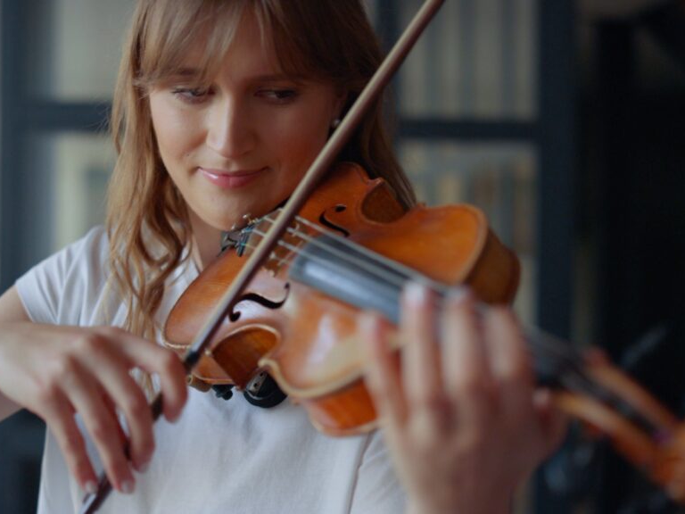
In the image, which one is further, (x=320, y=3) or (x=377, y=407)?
(x=320, y=3)

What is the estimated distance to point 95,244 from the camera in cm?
108

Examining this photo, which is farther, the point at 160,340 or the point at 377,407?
the point at 160,340

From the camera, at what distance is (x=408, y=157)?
2.29m

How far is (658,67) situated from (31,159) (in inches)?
143

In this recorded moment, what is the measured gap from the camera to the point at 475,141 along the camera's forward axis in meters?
2.64

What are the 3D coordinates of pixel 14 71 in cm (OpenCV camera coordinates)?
(-85, -48, 236)

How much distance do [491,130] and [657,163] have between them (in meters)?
2.53

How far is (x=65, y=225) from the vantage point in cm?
244

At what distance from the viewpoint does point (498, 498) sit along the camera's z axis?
0.54 m

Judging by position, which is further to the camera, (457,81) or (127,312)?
(457,81)

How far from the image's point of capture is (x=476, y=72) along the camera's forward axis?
274 cm

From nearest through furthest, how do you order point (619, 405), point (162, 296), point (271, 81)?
1. point (619, 405)
2. point (271, 81)
3. point (162, 296)

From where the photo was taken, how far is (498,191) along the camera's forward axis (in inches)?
108

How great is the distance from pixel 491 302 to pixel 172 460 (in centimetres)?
45

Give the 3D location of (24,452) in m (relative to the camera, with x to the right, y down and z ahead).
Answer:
(-0.80, 0.50, 2.31)

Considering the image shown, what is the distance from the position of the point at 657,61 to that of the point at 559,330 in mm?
2750

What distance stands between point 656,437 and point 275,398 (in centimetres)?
50

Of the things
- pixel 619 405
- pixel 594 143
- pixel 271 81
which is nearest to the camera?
pixel 619 405

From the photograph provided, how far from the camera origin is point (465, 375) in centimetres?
49

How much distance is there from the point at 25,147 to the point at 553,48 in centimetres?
147

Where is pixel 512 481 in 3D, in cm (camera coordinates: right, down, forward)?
(10, 13, 55)

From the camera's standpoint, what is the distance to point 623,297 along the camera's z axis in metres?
4.53
